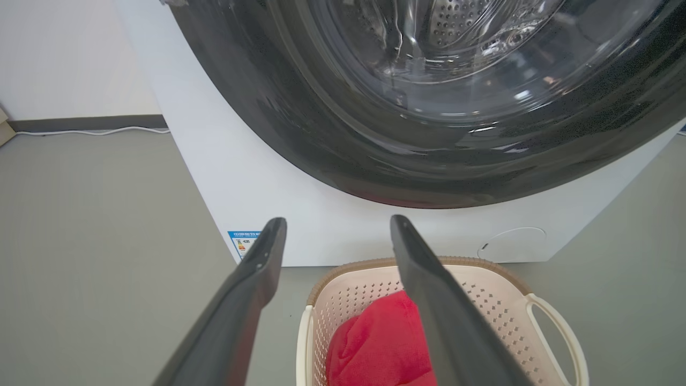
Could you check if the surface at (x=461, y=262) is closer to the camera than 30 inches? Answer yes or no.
Yes.

